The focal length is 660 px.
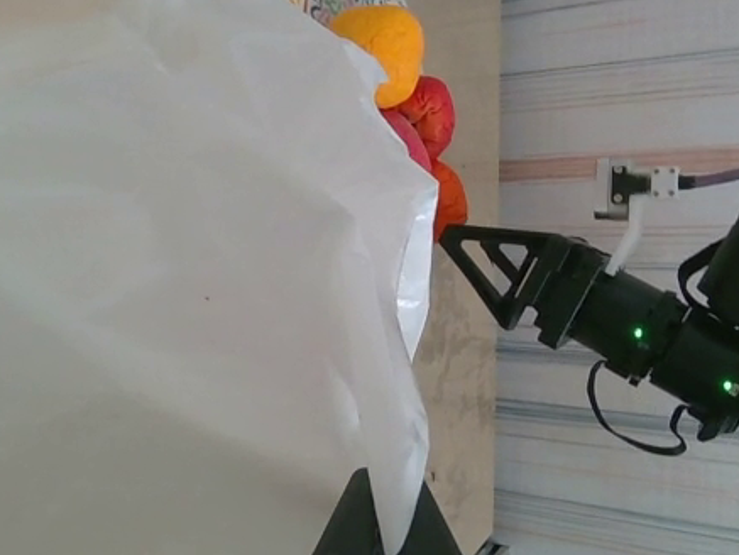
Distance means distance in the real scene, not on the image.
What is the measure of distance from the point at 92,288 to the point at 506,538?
28.30 inches

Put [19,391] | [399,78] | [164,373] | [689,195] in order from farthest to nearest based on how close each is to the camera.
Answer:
[689,195]
[399,78]
[164,373]
[19,391]

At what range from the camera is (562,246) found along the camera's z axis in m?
0.405

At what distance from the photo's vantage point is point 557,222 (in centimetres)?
78.7

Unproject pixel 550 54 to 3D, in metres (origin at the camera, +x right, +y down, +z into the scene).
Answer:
(0.217, -0.266, 0.782)

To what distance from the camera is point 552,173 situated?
78.8cm

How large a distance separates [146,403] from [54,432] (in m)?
0.035

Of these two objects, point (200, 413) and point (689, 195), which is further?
point (689, 195)

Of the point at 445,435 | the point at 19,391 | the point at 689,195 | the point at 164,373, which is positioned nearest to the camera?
the point at 19,391

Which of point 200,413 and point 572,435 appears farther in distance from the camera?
point 572,435

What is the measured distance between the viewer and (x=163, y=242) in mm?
262

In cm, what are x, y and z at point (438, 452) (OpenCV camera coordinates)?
(6.5, 16.3, 61.6)

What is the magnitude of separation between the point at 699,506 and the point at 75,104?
2.456 feet

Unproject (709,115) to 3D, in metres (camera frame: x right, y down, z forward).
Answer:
(0.369, -0.175, 0.704)

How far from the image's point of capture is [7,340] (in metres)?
0.231

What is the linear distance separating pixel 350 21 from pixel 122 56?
6.70 inches

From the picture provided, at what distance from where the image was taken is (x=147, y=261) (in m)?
0.262

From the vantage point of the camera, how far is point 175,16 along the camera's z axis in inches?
9.51

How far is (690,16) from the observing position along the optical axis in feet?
2.318

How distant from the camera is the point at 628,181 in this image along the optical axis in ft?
1.344

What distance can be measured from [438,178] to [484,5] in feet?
1.084

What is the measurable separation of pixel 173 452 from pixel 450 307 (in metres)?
0.395

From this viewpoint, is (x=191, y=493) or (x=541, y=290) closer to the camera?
(x=191, y=493)
